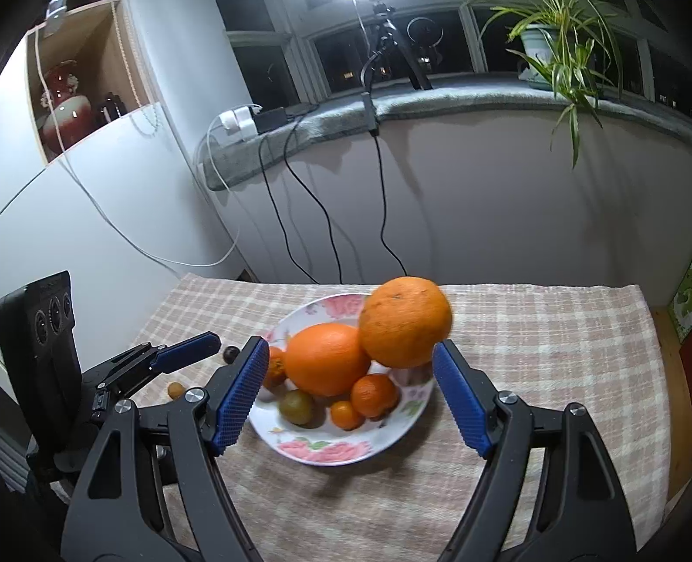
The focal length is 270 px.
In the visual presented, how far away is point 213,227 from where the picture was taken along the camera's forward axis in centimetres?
61.3

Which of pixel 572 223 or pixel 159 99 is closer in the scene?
pixel 572 223

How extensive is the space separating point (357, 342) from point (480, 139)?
0.324 m

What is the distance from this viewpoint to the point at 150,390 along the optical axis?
0.299m

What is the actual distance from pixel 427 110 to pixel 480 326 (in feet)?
0.948

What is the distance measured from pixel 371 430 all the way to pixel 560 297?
9.50 inches

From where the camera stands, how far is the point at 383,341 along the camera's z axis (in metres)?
0.177

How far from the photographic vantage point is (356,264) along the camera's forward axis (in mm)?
574

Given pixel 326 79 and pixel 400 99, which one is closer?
pixel 400 99

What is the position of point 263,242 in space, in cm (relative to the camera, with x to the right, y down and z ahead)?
(-20.1, -9.3, 62.9)

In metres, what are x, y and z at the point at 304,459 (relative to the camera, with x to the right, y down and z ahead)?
(-0.032, 0.135, 0.169)

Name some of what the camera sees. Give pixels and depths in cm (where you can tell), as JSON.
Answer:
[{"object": "dark small fruit", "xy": [230, 354]}, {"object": "flowered plate", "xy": [324, 452], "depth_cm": 17.5}, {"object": "greenish fruit", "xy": [296, 407], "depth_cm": 20.3}, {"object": "white cabinet", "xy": [107, 193]}]

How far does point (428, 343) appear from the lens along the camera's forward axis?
17.2 cm

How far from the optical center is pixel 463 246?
0.446m

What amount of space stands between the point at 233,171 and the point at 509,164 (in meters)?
0.509

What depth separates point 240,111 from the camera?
1.388 ft

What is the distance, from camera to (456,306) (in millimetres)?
272
